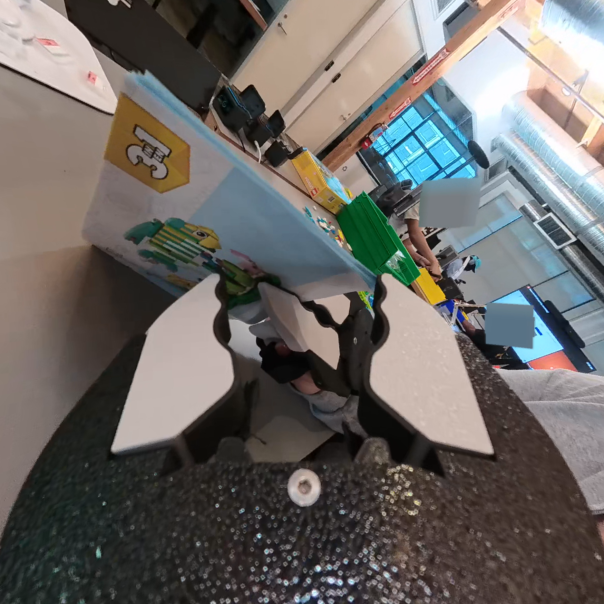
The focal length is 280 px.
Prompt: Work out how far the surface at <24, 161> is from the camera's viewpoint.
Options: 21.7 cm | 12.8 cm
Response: 21.7 cm

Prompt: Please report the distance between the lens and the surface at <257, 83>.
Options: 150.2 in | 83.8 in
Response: 150.2 in

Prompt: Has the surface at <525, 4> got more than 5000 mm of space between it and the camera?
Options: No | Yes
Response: No

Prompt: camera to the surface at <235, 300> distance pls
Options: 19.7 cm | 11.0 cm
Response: 19.7 cm

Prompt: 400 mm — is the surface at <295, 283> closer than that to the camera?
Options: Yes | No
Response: Yes

